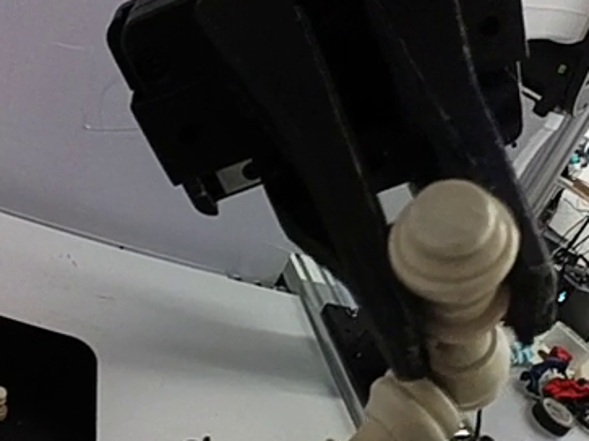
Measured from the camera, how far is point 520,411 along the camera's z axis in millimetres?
661

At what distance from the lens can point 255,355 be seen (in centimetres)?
55.5

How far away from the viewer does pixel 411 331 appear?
68 millimetres

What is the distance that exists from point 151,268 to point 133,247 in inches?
2.05

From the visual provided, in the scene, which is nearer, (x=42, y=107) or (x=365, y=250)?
(x=365, y=250)

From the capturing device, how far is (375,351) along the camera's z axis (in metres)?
0.600

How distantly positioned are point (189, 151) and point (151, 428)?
0.341m

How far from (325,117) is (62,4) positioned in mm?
510

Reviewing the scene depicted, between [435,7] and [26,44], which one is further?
[26,44]

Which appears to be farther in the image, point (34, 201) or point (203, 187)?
point (34, 201)

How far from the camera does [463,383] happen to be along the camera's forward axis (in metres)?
0.079

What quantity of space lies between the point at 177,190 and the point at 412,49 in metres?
0.557

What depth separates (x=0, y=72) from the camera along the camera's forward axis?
1.647 ft

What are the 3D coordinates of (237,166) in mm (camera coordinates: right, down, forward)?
(-15, -14, 146)

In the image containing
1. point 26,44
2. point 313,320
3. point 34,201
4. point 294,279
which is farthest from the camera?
point 294,279

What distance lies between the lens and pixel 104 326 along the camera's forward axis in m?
0.485

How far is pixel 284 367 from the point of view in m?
0.560

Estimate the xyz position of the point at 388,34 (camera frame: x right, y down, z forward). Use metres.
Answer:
(0.016, -0.032, 0.090)

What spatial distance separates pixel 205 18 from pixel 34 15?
19.12 inches

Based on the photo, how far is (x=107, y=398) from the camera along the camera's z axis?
0.415 meters

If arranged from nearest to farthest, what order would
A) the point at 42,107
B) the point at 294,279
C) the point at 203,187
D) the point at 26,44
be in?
the point at 203,187
the point at 26,44
the point at 42,107
the point at 294,279

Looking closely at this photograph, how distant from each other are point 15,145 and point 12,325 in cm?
26.2

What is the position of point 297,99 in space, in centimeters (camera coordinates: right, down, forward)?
(0.0, -1.9, 8.7)
